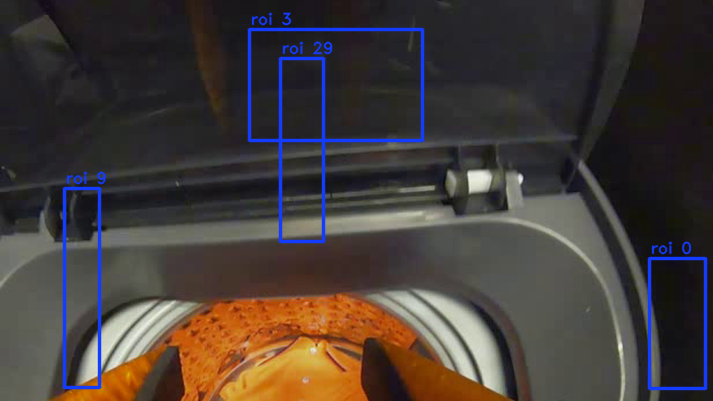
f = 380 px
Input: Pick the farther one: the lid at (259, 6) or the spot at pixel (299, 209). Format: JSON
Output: {"result": "spot at pixel (299, 209)"}
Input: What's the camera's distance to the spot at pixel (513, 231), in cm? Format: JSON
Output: {"result_cm": 17.8}
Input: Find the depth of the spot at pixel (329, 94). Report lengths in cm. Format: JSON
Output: {"result_cm": 15.7}
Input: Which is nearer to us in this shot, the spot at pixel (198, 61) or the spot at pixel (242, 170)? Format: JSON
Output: {"result": "spot at pixel (198, 61)"}
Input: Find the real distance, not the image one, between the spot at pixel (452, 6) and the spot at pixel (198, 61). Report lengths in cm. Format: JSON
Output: {"result_cm": 10.8}
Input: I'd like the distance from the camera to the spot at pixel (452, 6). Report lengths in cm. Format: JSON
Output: {"result_cm": 13.2}
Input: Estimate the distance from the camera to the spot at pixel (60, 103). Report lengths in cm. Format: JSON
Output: {"result_cm": 13.6}
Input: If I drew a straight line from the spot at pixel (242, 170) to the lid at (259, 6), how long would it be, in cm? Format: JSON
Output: {"result_cm": 8.9}
